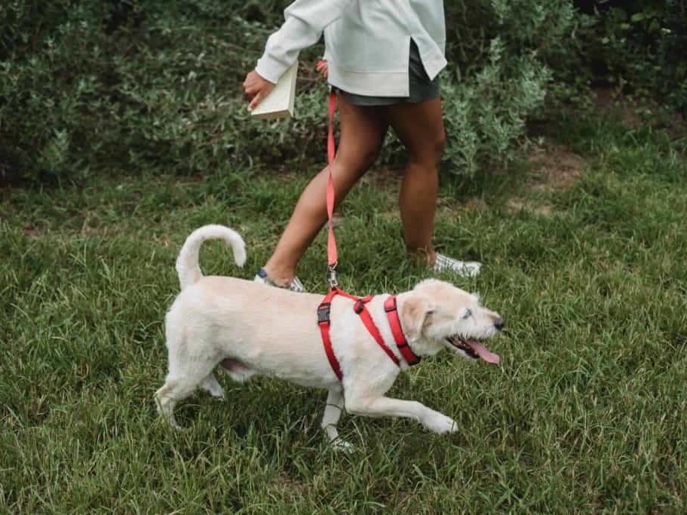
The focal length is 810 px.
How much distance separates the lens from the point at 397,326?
2.82 m

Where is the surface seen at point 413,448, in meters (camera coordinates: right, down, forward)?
(0.26, 0.70, 3.00)

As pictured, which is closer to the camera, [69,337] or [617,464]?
[617,464]

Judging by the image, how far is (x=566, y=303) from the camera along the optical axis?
150 inches

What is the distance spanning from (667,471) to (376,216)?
227cm

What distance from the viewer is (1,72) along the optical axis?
193 inches

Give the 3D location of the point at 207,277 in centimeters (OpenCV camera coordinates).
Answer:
(-51, 7, 304)

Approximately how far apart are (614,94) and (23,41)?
4.27m

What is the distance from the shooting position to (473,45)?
5.68m

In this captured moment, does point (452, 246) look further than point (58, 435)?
Yes

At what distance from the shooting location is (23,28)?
515 cm

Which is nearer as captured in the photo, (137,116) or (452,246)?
(452,246)

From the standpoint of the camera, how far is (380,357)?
2854mm

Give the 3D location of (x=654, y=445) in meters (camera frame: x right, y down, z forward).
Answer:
(1.10, 0.66, 2.90)

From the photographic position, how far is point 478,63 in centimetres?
585

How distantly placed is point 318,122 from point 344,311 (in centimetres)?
261

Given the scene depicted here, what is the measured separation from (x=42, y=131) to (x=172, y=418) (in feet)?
9.15

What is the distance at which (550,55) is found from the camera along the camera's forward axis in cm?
599

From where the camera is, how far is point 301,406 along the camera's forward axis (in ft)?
10.7

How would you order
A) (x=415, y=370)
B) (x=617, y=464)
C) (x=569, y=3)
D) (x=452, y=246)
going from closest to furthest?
(x=617, y=464)
(x=415, y=370)
(x=452, y=246)
(x=569, y=3)

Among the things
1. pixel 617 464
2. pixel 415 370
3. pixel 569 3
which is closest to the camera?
pixel 617 464

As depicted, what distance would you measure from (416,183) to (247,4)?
8.17ft

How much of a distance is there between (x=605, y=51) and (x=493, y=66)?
160 centimetres
